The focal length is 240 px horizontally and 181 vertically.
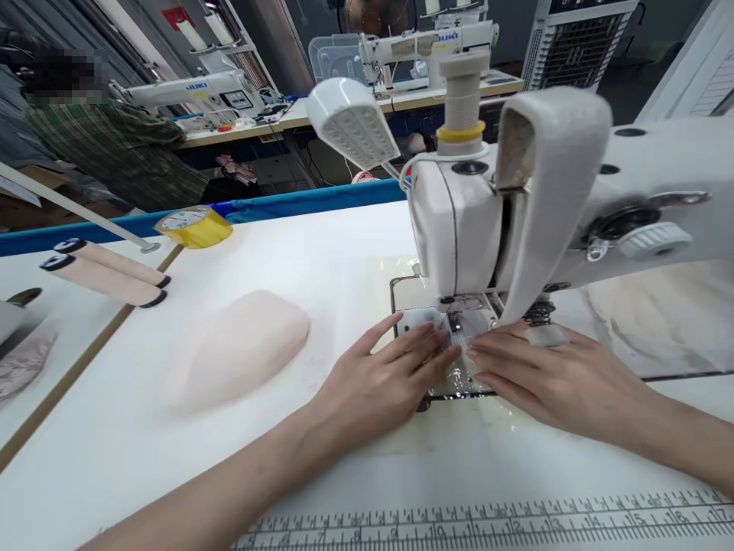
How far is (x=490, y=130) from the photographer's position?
118mm

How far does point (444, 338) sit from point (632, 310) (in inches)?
7.24

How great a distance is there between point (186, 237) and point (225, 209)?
17.2 cm

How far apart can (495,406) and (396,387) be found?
3.86 inches

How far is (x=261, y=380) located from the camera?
25.7 cm

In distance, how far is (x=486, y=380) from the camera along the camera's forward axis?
197 mm

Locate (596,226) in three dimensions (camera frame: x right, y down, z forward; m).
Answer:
(0.077, -0.022, 0.071)

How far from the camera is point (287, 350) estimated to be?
0.268 metres

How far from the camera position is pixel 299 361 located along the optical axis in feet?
0.904

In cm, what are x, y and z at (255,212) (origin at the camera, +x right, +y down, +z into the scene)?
(-26.1, -20.1, 63.2)

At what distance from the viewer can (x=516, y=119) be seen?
6.0 cm

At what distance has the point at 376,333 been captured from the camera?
21.7cm

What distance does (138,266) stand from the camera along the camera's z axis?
0.407 metres

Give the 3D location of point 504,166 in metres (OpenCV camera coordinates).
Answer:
(0.041, -0.043, 0.068)

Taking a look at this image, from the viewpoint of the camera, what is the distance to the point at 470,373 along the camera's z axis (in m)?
0.222
